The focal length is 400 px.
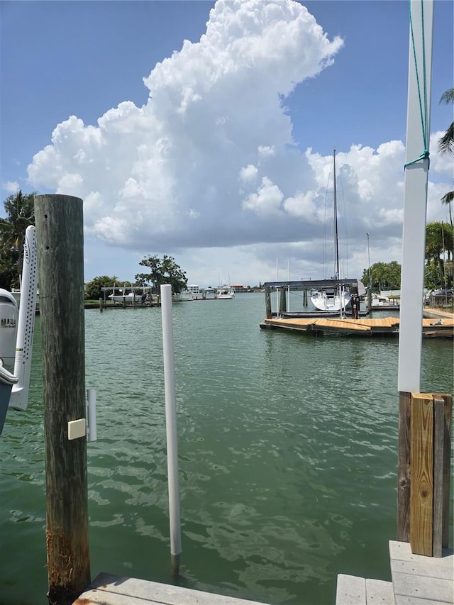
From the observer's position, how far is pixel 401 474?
9.25ft

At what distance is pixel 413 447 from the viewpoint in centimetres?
267

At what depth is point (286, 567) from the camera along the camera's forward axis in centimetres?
363

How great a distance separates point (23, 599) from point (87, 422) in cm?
155

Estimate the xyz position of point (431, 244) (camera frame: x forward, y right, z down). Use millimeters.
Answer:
(52094, 26399, -7503)

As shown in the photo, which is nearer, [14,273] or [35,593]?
[35,593]

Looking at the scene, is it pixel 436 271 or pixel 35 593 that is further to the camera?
pixel 436 271

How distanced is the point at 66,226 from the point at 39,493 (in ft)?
12.6

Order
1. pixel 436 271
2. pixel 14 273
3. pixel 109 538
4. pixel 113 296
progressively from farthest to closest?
pixel 113 296, pixel 436 271, pixel 14 273, pixel 109 538

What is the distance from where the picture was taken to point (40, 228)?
2.79 metres

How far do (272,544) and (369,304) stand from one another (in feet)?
137

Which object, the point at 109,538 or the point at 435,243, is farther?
the point at 435,243

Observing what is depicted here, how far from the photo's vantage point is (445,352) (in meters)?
16.7

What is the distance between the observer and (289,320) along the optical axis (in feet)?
84.8

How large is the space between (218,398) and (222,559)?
5734mm

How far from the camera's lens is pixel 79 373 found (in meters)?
2.87

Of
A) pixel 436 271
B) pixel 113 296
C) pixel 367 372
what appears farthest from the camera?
pixel 113 296

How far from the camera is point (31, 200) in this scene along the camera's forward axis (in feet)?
160

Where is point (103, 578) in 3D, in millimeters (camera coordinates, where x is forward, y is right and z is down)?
(2838, -870, 1939)

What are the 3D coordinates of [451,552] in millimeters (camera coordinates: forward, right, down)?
(2664, 1481, 1652)

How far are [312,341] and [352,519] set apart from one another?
1689cm

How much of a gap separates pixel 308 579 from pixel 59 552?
209cm

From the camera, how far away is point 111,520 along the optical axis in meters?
4.37
